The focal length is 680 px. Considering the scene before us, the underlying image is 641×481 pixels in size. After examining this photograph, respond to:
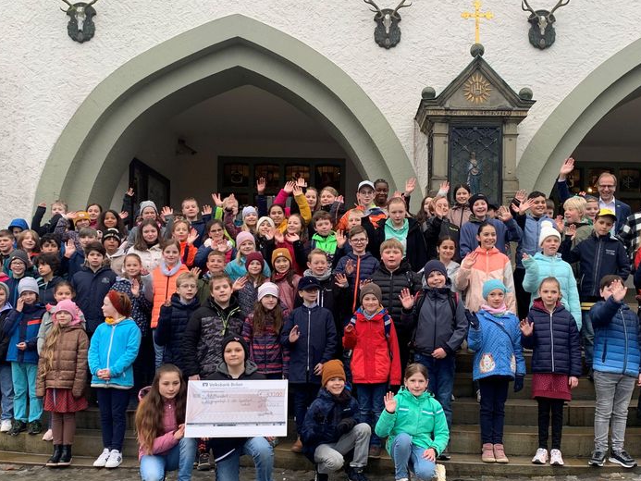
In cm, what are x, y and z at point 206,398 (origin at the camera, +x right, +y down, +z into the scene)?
(-84, 118, 506)

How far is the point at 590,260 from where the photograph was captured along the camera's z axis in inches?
266

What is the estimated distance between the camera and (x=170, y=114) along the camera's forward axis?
38.9ft

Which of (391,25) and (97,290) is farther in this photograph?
(391,25)

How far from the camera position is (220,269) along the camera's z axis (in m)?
6.35

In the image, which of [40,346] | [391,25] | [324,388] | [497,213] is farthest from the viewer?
[391,25]

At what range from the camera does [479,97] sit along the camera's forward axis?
9.60m

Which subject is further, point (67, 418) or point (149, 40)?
point (149, 40)

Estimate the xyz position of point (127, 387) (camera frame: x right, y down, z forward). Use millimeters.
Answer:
(-1708, 1302, 6066)

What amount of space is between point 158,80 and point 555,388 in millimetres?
7924

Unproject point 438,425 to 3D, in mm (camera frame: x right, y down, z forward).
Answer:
(937, 1461, 5276)

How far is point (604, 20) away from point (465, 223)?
5.39 metres

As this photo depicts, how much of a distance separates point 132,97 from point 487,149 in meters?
5.52

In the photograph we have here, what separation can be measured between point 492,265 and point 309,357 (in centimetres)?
201

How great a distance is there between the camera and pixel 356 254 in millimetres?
6454

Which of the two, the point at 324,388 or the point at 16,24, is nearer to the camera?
the point at 324,388

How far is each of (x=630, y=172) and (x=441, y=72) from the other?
6.78 metres

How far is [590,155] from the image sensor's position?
1479 centimetres

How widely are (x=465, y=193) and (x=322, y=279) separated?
219 cm

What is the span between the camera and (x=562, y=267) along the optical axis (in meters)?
6.23

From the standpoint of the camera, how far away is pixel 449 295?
5.97m

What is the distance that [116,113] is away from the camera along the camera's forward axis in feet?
35.7

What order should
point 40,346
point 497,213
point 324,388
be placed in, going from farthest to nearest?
point 497,213, point 40,346, point 324,388
